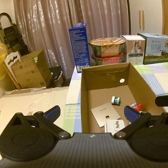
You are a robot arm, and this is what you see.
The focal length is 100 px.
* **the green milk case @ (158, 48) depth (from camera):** 21 in.
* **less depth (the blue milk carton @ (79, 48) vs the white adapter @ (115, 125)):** The white adapter.
